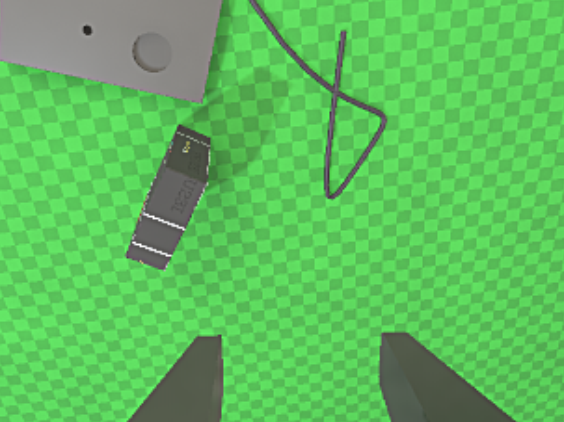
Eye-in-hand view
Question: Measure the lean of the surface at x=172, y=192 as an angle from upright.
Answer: Roughly 90 degrees

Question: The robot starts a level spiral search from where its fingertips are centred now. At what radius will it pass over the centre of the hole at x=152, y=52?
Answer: Roughly 7.3 cm

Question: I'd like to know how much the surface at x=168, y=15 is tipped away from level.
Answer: Roughly 0 degrees

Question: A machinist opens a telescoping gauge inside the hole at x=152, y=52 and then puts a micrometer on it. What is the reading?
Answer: Roughly 2.5 cm

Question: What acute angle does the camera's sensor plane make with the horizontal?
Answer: Roughly 28 degrees

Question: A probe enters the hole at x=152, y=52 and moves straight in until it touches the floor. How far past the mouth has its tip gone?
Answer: Roughly 0.4 cm

